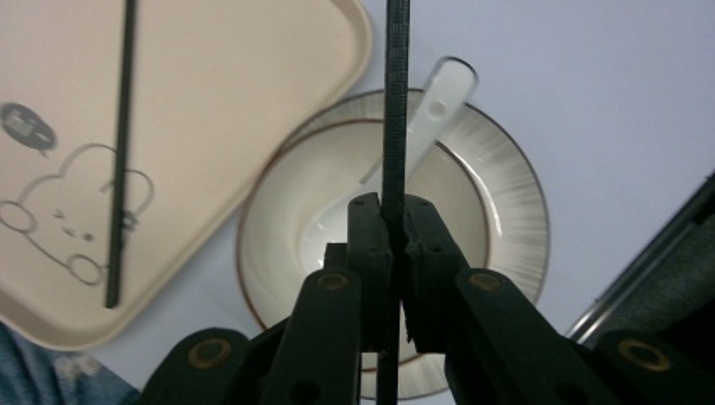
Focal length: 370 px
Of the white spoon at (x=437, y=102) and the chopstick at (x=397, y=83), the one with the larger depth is the white spoon.
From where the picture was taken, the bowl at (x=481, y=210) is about 165 mm away.
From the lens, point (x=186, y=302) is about 225 mm away.
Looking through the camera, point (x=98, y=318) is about 218 mm away.
